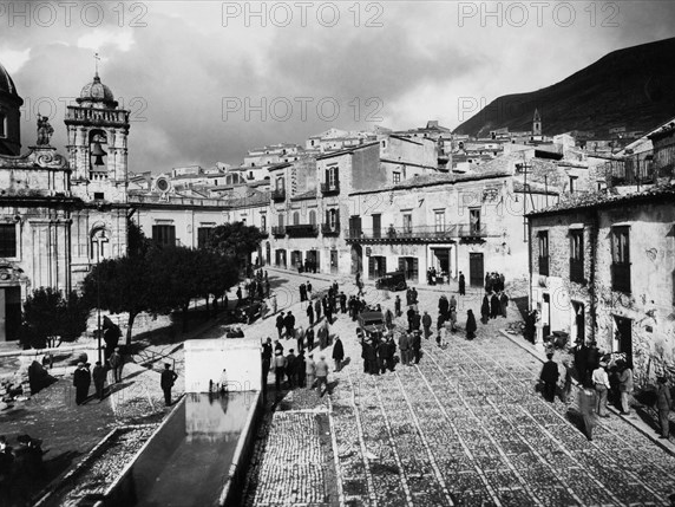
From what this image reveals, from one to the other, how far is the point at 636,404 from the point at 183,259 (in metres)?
19.2

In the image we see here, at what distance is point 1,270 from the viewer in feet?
93.4

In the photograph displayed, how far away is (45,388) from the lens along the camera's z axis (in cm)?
1630

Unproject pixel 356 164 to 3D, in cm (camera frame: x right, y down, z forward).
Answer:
(157, -710, 4050)

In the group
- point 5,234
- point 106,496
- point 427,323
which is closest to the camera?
point 106,496

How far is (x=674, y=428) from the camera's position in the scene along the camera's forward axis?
11.0 m

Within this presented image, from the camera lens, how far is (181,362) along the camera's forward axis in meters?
19.0

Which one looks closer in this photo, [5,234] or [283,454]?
[283,454]

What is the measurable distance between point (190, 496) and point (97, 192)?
28145 mm

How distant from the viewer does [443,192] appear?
111 feet

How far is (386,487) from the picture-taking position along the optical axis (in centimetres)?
919

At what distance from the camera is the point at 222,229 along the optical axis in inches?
1625

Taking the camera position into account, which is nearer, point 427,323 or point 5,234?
point 427,323

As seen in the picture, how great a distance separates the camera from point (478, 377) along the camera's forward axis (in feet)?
49.2

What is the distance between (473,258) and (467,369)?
1716 cm

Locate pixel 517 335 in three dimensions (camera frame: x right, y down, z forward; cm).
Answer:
(698, 316, 1956)

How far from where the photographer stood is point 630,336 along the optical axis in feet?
48.4

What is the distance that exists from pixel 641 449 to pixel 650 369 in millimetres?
4121

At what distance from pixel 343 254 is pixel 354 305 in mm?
18421

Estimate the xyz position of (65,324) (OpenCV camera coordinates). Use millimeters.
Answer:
(-11241, 2927, 20861)

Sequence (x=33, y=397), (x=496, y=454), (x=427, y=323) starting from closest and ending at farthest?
(x=496, y=454) → (x=33, y=397) → (x=427, y=323)

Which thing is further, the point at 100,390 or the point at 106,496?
the point at 100,390

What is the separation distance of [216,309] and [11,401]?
13.5 m
